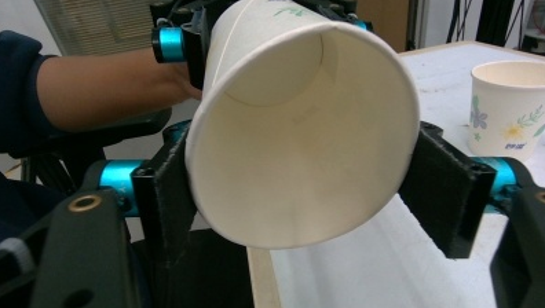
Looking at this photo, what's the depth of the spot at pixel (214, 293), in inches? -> It's roughly 13.4in from the lens.
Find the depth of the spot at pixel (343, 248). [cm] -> I'd estimate 22.9cm.
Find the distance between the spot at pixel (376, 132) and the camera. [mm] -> That's 101mm.
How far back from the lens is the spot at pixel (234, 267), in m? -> Estimated at 0.363m.
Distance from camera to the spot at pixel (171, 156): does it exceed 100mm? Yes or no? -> no
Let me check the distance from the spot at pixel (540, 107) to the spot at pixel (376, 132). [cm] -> Estimated: 24.1cm.
